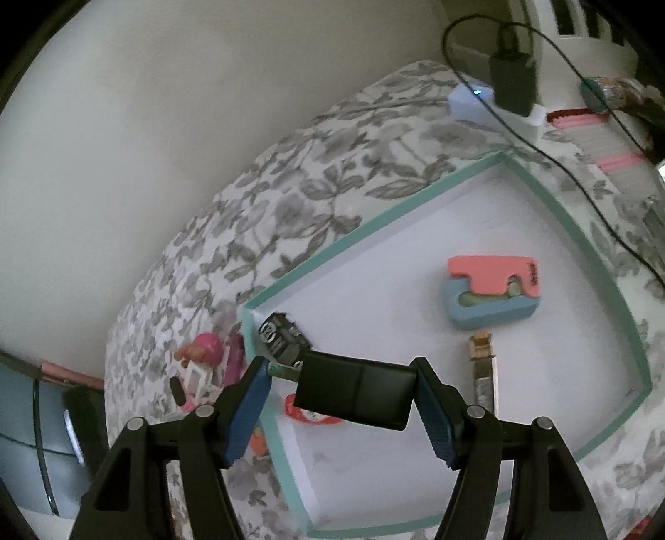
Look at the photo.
The real-world distance between the surface at (231, 278) and the surface at (203, 147) is approximately 286 mm.
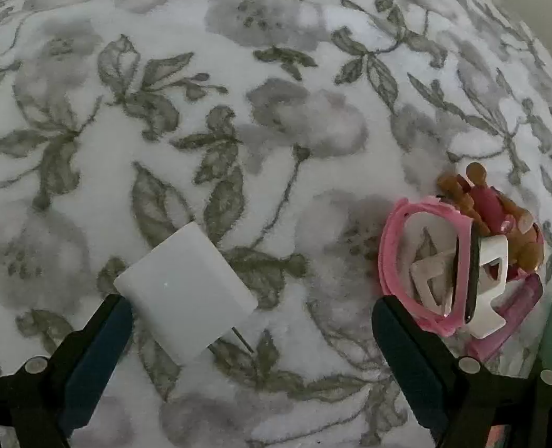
The real-world distance between the surface at (329, 135) and the surface at (419, 196) is approximately 60 mm.
